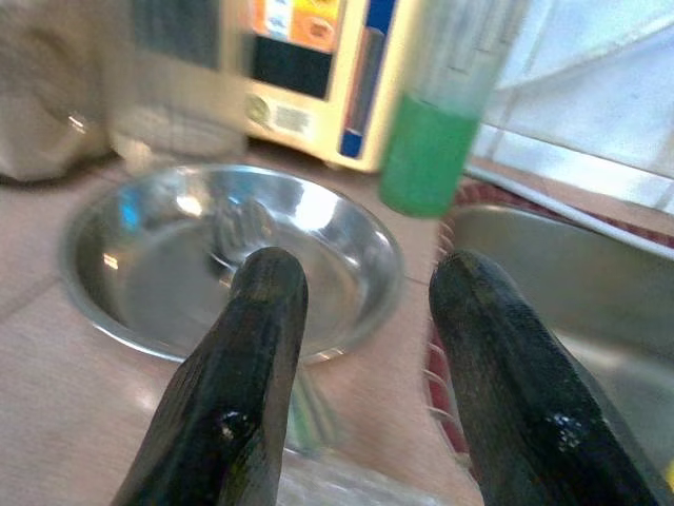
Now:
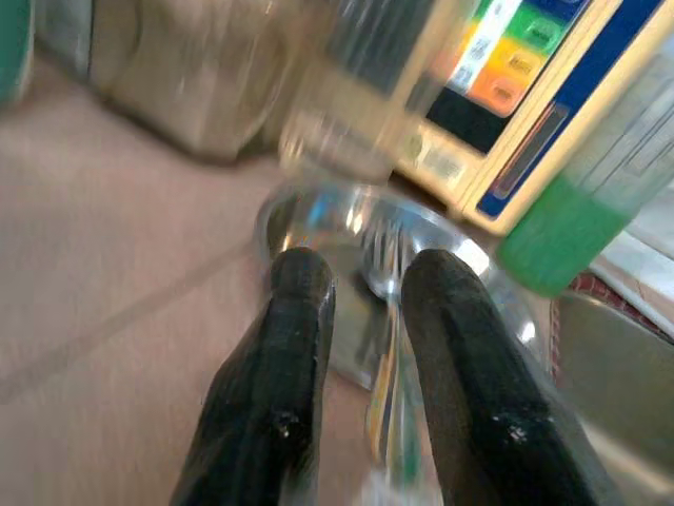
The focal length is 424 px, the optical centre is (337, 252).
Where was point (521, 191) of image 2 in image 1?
[374, 122]
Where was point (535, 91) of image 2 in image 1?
[346, 19]
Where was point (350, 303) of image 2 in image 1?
[201, 281]
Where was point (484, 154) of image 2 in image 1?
[324, 96]
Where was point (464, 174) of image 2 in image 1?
[316, 121]
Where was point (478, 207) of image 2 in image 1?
[342, 150]
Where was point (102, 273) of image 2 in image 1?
out of view
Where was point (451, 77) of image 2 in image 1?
[268, 28]
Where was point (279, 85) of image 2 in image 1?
[80, 87]
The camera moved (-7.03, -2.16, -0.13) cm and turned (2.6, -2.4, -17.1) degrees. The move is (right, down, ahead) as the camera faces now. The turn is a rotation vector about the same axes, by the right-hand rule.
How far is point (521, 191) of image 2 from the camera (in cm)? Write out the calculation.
In image 1: (374, 122)
Lens distortion: small
Without the rotation = (374, 122) rotated by (-2.6, 2.4, 17.1) degrees = (425, 161)
Disparity in x = 425 − 521 = -96 px
Pixels from centre = 425 − 337 = 88 px
Depth = (focal length × move right − pixels from centre × move ahead) / disparity = (424 × (-7.03) − 88 × (-0.13)) / (-96) = (-2980.72 − (-11.44)) / (-96) = -2969.28 / (-96) = 30.9 cm
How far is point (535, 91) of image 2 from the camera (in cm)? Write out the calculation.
In image 1: (346, 19)
Lens distortion: small
Without the rotation = (346, 19) rotated by (-2.6, 2.4, 17.1) degrees = (427, 57)
Disparity in x = 427 − 535 = -108 px
Pixels from centre = 427 − 337 = 90 px
Depth = (focal length × move right − pixels from centre × move ahead) / disparity = (424 × (-7.03) − 90 × (-0.13)) / (-108) = (-2980.72 − (-11.7)) / (-108) = -2969.02 / (-108) = 27.5 cm
